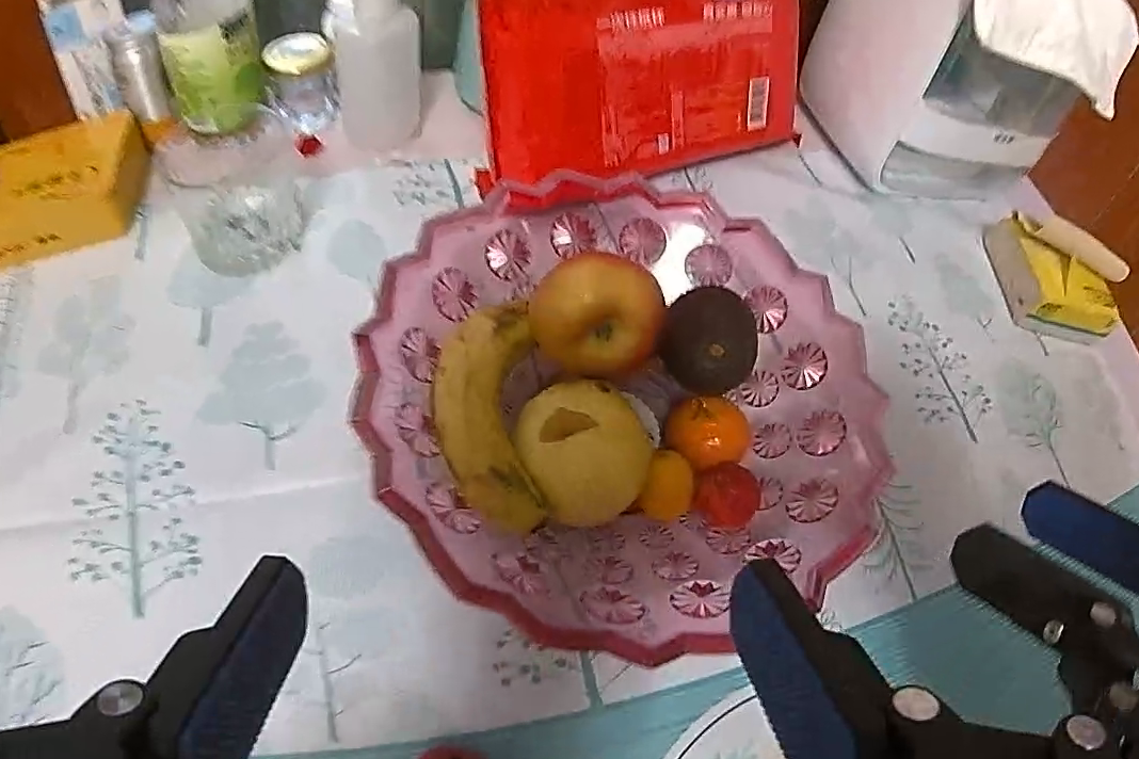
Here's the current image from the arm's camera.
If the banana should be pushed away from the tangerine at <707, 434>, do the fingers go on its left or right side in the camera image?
right
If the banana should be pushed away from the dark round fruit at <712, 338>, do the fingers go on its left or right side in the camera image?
right
